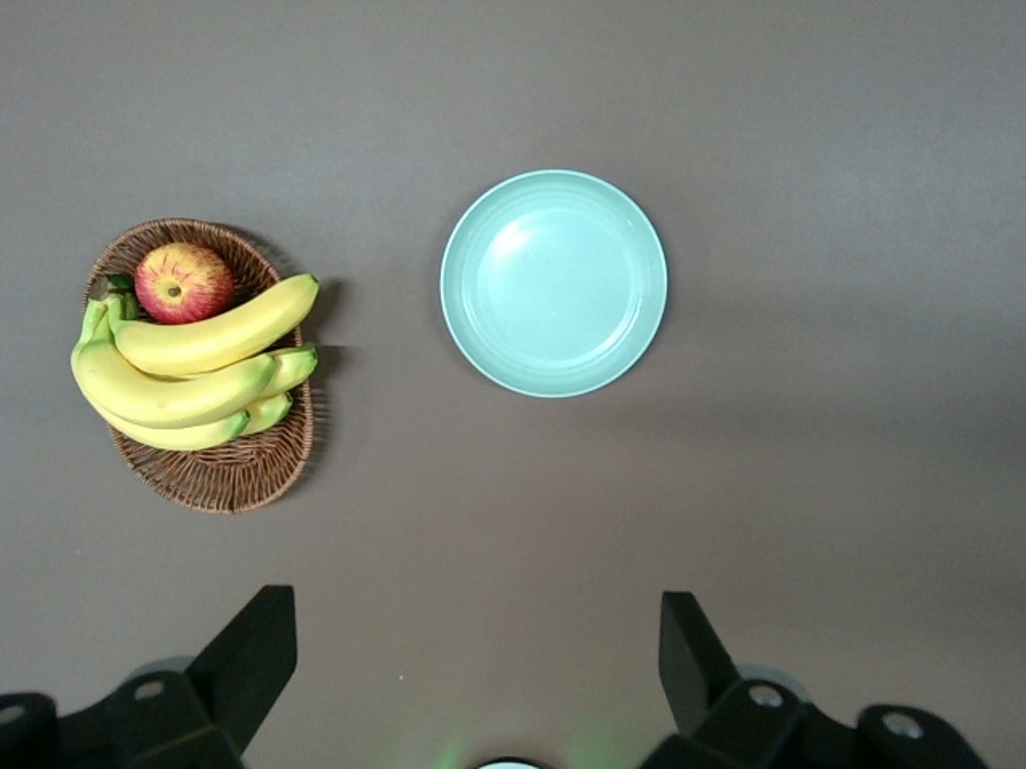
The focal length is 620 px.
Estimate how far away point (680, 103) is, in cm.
52.7
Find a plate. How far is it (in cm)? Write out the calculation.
Location: (553, 263)
Endpoints: (553, 170), (553, 396)
Size in pixels = 396 - 170 = 226 px
Actual size ≈ 19.8 cm
Distance from the camera = focal length · actual size / size in pixels = 620 · 19.8 / 226 = 54.3 cm
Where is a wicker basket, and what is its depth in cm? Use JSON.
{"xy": [241, 476], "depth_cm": 61.8}
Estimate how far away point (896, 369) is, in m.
0.57
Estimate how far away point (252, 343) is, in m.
0.52
